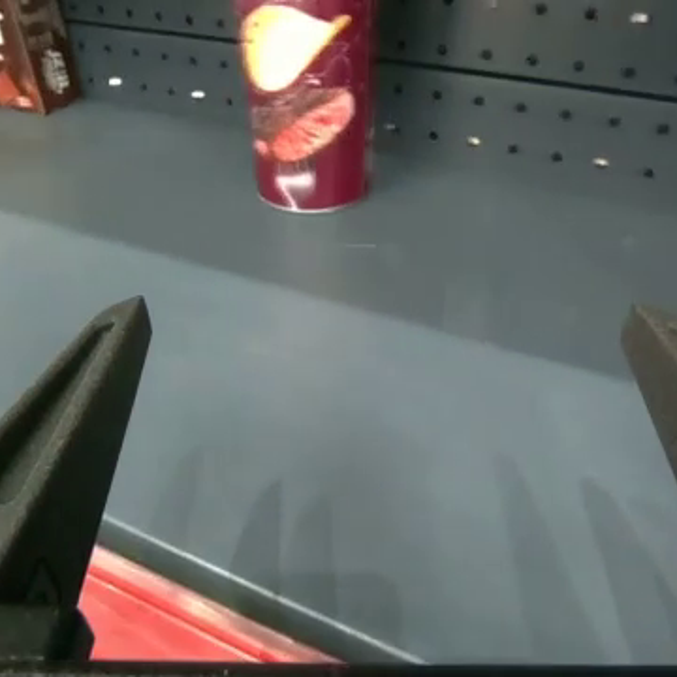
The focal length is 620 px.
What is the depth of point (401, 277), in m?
0.31
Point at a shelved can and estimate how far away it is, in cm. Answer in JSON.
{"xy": [305, 36], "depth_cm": 29.7}
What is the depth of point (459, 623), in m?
0.18
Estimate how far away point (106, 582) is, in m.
0.20
